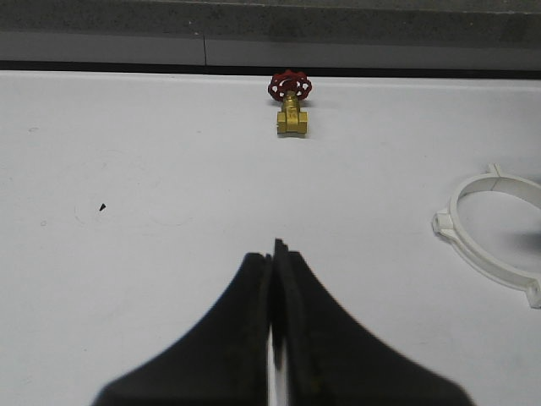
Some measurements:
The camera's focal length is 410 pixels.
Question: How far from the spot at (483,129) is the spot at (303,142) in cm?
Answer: I get 21.9 cm.

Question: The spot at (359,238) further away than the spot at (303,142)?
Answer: No.

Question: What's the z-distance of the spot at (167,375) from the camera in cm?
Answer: That's 6.1 cm.

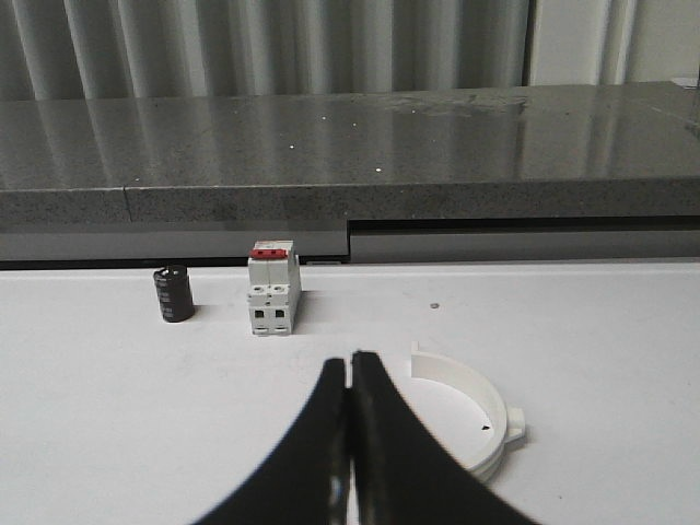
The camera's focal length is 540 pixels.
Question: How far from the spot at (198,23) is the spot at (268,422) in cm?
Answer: I get 89.7 cm.

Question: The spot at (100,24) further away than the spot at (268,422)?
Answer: Yes.

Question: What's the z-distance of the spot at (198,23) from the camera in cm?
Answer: That's 104.5 cm.

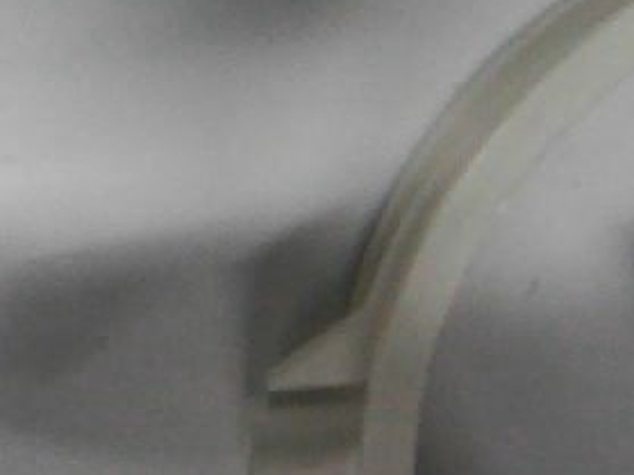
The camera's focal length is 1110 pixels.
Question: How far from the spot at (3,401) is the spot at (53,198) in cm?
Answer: I get 2.6 cm.

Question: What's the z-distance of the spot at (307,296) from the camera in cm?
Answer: That's 14.2 cm.

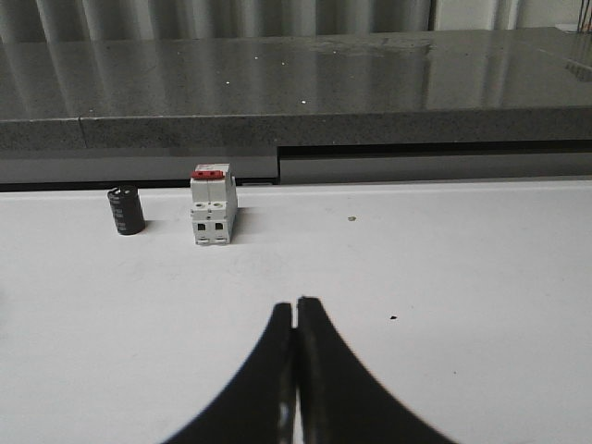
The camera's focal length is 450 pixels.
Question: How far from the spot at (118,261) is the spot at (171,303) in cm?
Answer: I get 9.3 cm.

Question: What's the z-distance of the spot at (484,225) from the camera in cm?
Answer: That's 48.8 cm.

